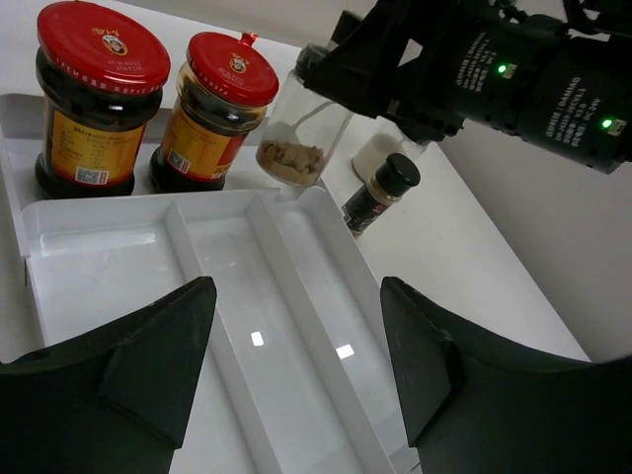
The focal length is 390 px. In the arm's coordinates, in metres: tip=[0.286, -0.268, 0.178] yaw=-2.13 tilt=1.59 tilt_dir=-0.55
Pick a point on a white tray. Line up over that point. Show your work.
White tray: pixel (297, 395)
Where the gripper would land: (179, 401)
Offset right in the image ≈ 0.090 m
Offset up in the image ≈ 0.020 m
Image right, in the arm's axes = (cos(yaw), sin(yaw)) = (cos(-2.13), sin(-2.13)) = (-0.531, -0.848)
Image up, in the arm's axes = (-sin(yaw), cos(yaw)) = (0.848, -0.531)
Move = offset right × image right + offset up × image up = 0.090 × (-0.531, -0.848) + 0.020 × (0.848, -0.531) = (-0.031, -0.087) m
New position = tip + move = (0.286, -0.268) + (-0.031, -0.087) = (0.255, -0.355) m
Length of the move = √((-0.031)² + (-0.087)²) = 0.092 m
Lined up before moving (within 0.02 m)? 0.092 ≥ 0.02, so no
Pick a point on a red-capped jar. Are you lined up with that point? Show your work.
Red-capped jar: pixel (102, 64)
Where the gripper would land: (179, 401)
Offset right in the image ≈ -0.106 m
Offset up in the image ≈ 0.112 m
Image right, in the arm's axes = (cos(yaw), sin(yaw)) = (cos(-2.13), sin(-2.13)) = (-0.531, -0.848)
Image up, in the arm's axes = (-sin(yaw), cos(yaw)) = (0.848, -0.531)
Move = offset right × image right + offset up × image up = -0.106 × (-0.531, -0.848) + 0.112 × (0.848, -0.531) = (0.151, 0.030) m
New position = tip + move = (0.286, -0.268) + (0.151, 0.030) = (0.437, -0.238) m
Length of the move = √(0.151² + 0.030²) = 0.154 m
Lined up (within 0.02 m)? 0.154 ≥ 0.02, so no
